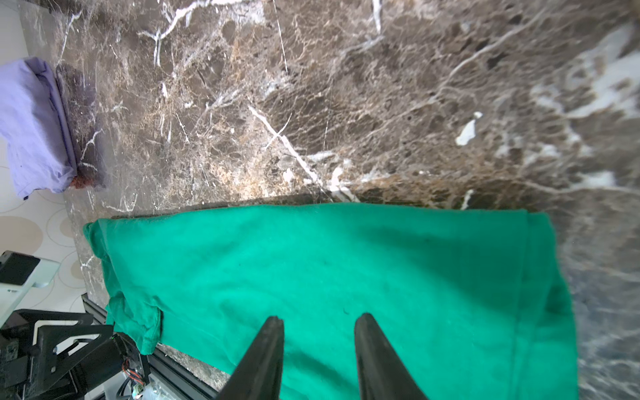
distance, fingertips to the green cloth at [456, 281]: 0.072 meters
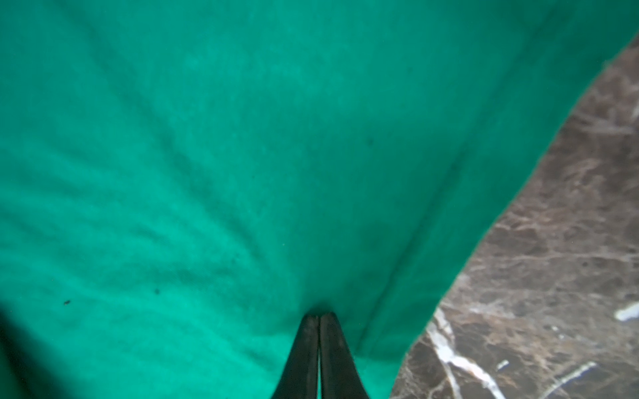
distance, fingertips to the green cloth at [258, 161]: 0.068 meters
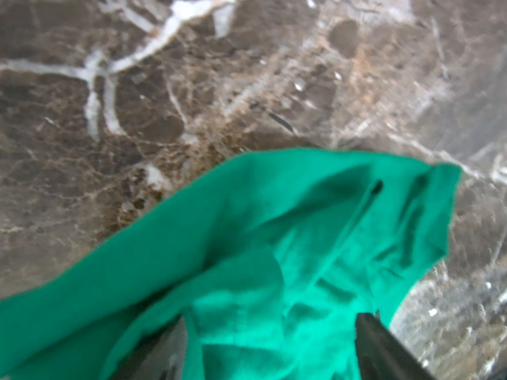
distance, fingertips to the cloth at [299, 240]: 0.042 meters
